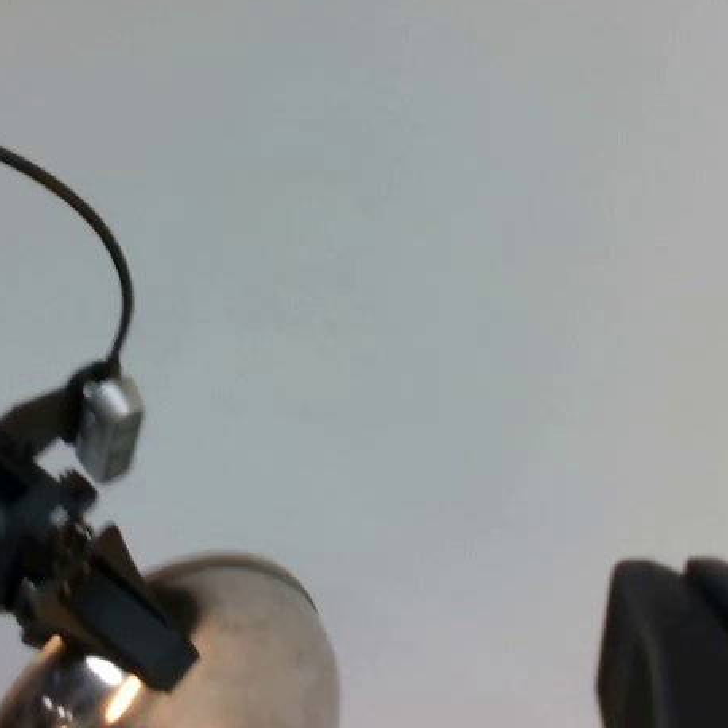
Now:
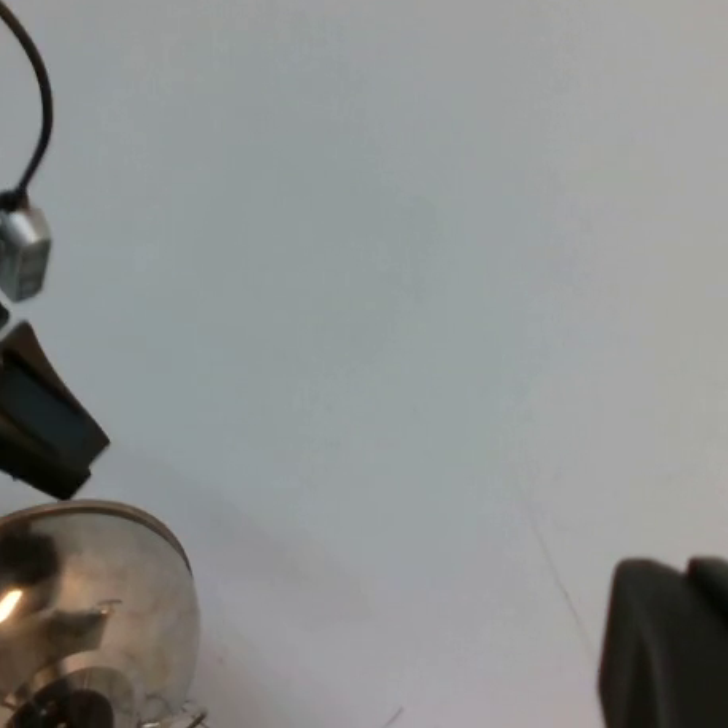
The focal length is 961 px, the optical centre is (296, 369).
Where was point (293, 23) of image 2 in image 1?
[369, 310]
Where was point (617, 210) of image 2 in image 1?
[685, 511]
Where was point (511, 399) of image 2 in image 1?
[581, 693]
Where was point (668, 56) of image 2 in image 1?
out of view
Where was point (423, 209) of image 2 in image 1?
[491, 490]
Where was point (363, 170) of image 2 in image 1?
[432, 449]
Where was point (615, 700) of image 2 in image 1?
on the gripper
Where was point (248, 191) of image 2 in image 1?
[321, 458]
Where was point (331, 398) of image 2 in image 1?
[396, 670]
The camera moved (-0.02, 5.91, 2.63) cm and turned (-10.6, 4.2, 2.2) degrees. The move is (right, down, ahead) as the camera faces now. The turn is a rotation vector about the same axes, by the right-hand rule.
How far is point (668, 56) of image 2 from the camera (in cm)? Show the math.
Match in image 1: out of view, so can't triangulate
Depth by eye ≈ 52.9 cm
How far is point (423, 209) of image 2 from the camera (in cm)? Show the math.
Match in image 1: (491, 490)
Lens distortion: small
Corrected for the turn = (491, 490) rotated by (10.6, -4.2, -2.2) degrees = (419, 305)
Disparity in y = 305 - 209 = 96 px
Pixels from centre = 305 - 369 = -64 px
Depth = (focal length * move down - pixels from centre * move ahead) / disparity = (961 * 5.91 - (-64) * 2.63) / 96 = (5679.51 - (-168.32)) / 96 = 5847.83 / 96 = 60.9 cm
